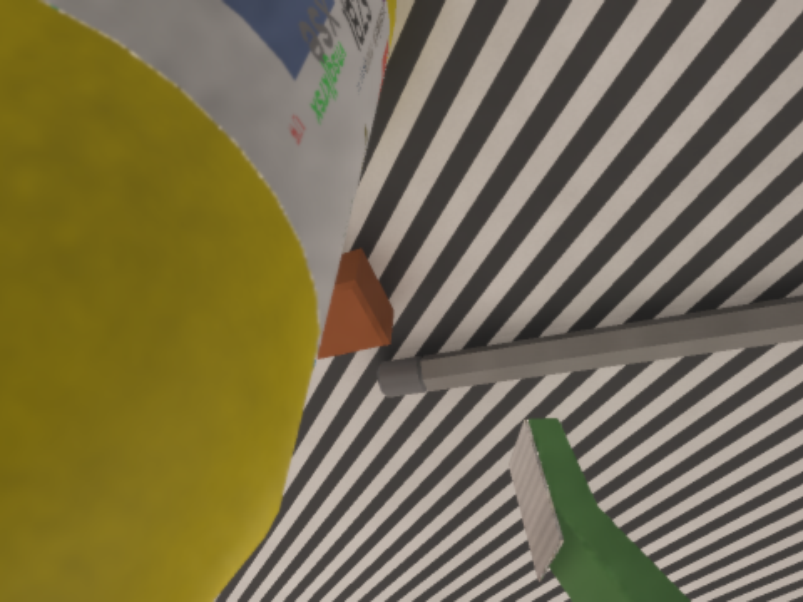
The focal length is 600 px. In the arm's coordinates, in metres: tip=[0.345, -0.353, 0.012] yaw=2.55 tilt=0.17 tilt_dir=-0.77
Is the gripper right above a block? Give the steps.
Block: pixel (357, 310)
Going straight down, the gripper lands at: (352, 346)
Error right in the image: about 0.002 m
Error up in the image: about 0.027 m
Image right, in the arm's axes = (cos(yaw), sin(yaw)) = (cos(2.55), sin(2.55)) = (-0.830, 0.558)
Image up, in the arm's axes = (-sin(yaw), cos(yaw)) = (-0.558, -0.830)
Move = error right * image right + error up * image up = 0.002 * (-0.830, 0.558) + 0.027 * (-0.558, -0.830) = (-0.017, -0.021) m
Target = tip + move = (0.345, -0.353) + (-0.017, -0.021) = (0.328, -0.374) m
Length of the move = sqrt((-0.017)^2 + (-0.021)^2) = 0.027 m
Lined up (within 0.02 m)? 0.027 >= 0.02, so no
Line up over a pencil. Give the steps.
Pencil: pixel (634, 341)
Going straight down, the gripper lands at: (352, 346)
Error right in the image: about 0.066 m
Error up in the image: about 0.019 m
Image right, in the arm's axes = (cos(yaw), sin(yaw)) = (cos(2.55), sin(2.55)) = (-0.830, 0.558)
Image up, in the arm's axes = (-sin(yaw), cos(yaw)) = (-0.558, -0.830)
Move = error right * image right + error up * image up = 0.066 * (-0.830, 0.558) + 0.019 * (-0.558, -0.830) = (-0.065, 0.021) m
Target = tip + move = (0.345, -0.353) + (-0.065, 0.021) = (0.280, -0.332) m
Length of the move = sqrt((-0.065)^2 + 0.021^2) = 0.068 m
Lined up before moving (within 0.02 m)? 0.068 >= 0.02, so no
